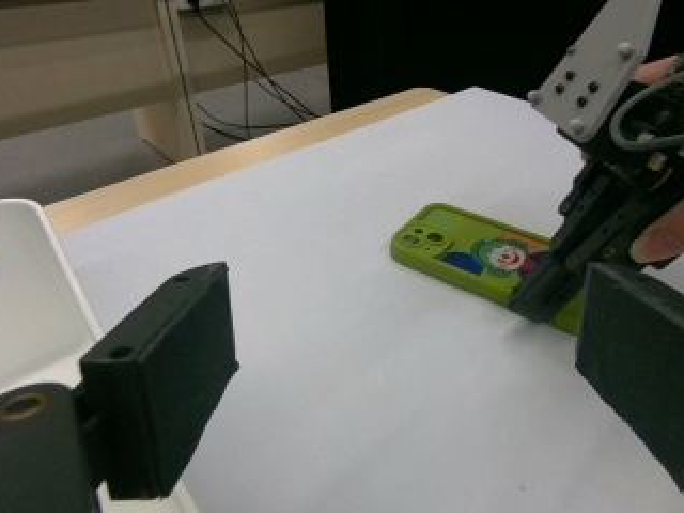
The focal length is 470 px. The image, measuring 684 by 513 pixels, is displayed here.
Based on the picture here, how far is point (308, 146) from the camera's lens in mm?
544

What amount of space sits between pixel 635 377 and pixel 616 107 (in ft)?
0.506

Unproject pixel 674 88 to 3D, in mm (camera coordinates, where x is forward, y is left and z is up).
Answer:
(182, -137, 69)

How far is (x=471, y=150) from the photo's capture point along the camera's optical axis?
487 mm

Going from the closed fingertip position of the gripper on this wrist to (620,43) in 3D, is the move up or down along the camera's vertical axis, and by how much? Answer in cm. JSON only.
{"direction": "up", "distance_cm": 9.4}

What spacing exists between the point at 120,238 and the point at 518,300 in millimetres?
294

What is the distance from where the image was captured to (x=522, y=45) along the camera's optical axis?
3.724 ft

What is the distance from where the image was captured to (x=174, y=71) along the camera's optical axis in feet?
5.126

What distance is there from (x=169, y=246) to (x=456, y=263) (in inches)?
8.39

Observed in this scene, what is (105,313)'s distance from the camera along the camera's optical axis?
301 millimetres

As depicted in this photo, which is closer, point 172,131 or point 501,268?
point 501,268

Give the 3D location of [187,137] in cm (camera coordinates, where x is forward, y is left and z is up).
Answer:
(172.9, 56.3, 43.4)

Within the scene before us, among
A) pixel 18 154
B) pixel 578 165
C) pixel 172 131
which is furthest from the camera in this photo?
pixel 18 154

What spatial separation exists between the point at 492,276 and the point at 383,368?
10.2 cm

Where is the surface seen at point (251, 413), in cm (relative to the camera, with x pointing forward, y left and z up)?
(24.0, 4.6, -8.1)

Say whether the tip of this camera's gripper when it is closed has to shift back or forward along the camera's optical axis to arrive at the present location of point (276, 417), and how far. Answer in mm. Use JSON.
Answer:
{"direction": "forward", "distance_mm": 126}

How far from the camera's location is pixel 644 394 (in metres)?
0.076

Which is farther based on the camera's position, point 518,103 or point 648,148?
point 518,103

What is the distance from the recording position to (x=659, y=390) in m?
0.072

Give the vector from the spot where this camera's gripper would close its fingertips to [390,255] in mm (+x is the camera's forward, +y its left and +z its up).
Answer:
(225, -19, 8)

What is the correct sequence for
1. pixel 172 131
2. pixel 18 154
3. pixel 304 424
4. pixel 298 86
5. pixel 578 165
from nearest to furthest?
1. pixel 304 424
2. pixel 578 165
3. pixel 172 131
4. pixel 18 154
5. pixel 298 86

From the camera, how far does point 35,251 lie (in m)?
0.241

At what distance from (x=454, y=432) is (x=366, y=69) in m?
1.407

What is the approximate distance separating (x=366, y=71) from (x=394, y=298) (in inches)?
51.52

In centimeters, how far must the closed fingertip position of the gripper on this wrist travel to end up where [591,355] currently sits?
4.3

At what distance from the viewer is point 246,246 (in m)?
0.357

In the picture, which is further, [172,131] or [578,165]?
[172,131]
